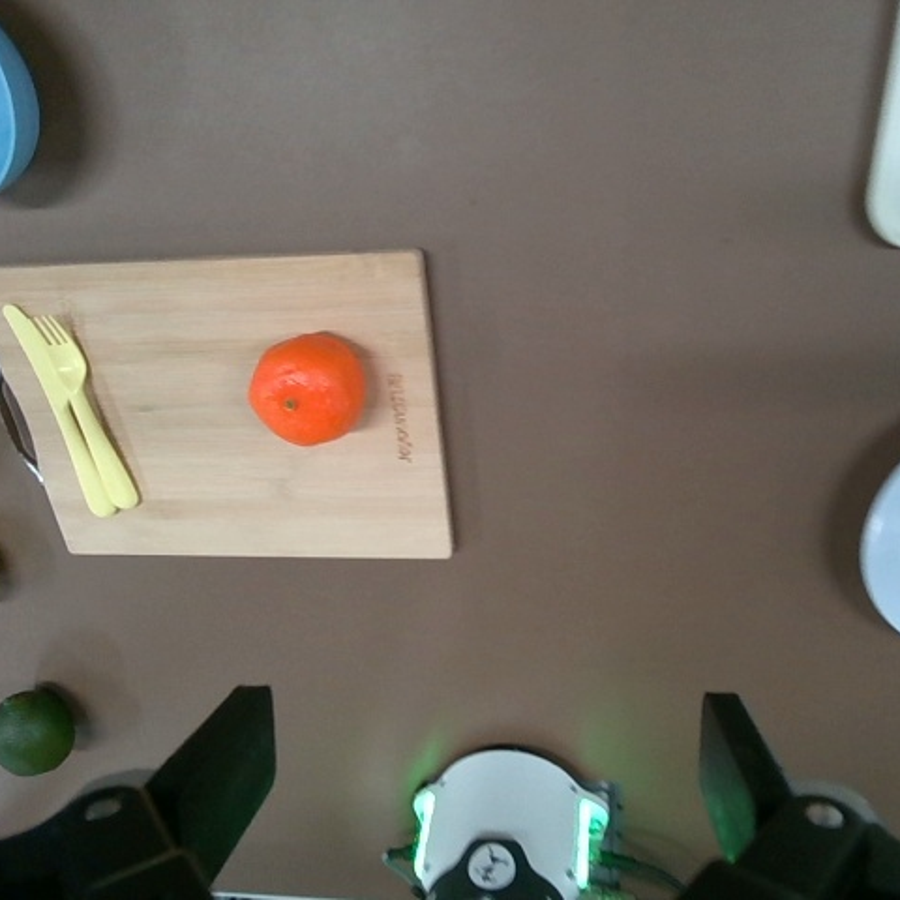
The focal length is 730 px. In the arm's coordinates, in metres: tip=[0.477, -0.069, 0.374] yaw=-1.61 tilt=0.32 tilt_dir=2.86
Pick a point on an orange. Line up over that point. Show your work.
Orange: pixel (310, 379)
Spot straight below the gripper: (562, 338)
Gap right in the picture ≈ -0.158 m
Gap up in the picture ≈ -0.011 m
Picture right, in the arm's axes = (cos(yaw), sin(yaw)) = (cos(-1.61), sin(-1.61)) = (-0.039, -0.999)
Picture up, in the arm's axes = (-sin(yaw), cos(yaw)) = (0.999, -0.039)
Move = gap right * picture right + gap up * picture up = -0.158 * (-0.039, -0.999) + (-0.011) * (0.999, -0.039) = (-0.005, 0.158) m
New position = tip + move = (0.477, -0.069) + (-0.005, 0.158) = (0.472, 0.089) m
Distance to move = sqrt((-0.005)^2 + 0.158^2) = 0.158 m
Lined up before moving (within 0.02 m)? 0.158 >= 0.02, so no
